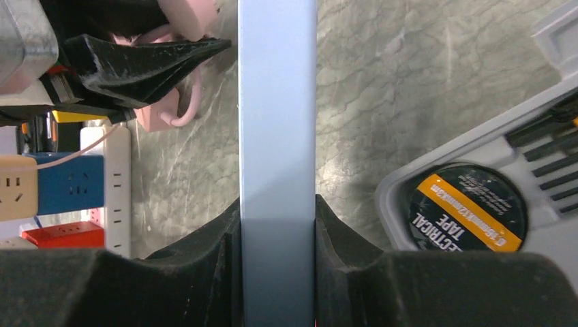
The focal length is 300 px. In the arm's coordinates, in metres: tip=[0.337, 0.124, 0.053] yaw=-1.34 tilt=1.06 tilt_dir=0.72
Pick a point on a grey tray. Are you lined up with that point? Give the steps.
Grey tray: at (402, 187)
Spot straight below the gripper: (329, 193)
Gap right in the picture ≈ 0.051 m
Gap up in the picture ≈ 0.007 m
Picture right, in the arm's axes = (cos(yaw), sin(yaw)) = (cos(-1.34), sin(-1.34)) = (0.229, -0.973)
Picture up, in the arm's axes = (-sin(yaw), cos(yaw)) = (0.973, 0.229)
Move = gap right × picture right + gap up × picture up = 0.051 × (0.229, -0.973) + 0.007 × (0.973, 0.229) = (0.018, -0.048) m
New position = tip + move = (0.337, 0.124) + (0.018, -0.048) = (0.355, 0.076) m
Length of the move = √(0.018² + (-0.048)²) = 0.051 m
Lined up (within 0.02 m)? 0.051 ≥ 0.02, so no
